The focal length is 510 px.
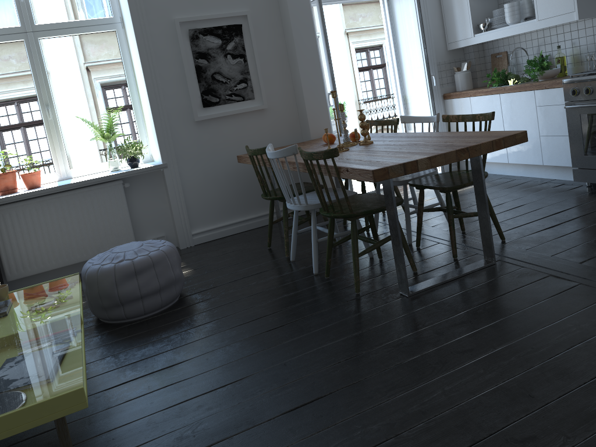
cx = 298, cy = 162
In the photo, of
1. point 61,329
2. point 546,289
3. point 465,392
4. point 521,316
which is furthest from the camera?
point 61,329

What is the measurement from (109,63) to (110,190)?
47.7 inches

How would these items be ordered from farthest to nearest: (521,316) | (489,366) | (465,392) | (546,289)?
(546,289)
(521,316)
(489,366)
(465,392)

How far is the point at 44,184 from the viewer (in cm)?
443

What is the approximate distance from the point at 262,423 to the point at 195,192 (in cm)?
290

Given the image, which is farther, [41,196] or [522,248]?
[41,196]

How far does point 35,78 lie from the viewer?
4.42m

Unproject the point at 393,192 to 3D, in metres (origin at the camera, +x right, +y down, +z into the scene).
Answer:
(0.48, 0.15, 2.61)

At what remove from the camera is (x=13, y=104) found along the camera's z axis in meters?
4.37

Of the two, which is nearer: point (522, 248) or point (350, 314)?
point (350, 314)

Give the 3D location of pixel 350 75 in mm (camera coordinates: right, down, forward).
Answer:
(1469, -2454, 14454)

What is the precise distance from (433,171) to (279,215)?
1333mm

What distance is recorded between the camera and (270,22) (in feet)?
15.6

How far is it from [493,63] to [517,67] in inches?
12.1

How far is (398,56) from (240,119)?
13.7 m

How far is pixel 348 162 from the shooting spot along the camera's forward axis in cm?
284

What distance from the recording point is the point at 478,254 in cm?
309

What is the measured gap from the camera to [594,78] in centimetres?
379

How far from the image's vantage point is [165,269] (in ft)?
10.2

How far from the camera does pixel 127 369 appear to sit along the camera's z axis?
2.43m

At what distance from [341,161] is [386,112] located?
12.4 metres

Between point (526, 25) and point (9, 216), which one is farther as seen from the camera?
point (526, 25)

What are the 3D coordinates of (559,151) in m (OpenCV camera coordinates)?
(2.24, -0.10, 4.39)
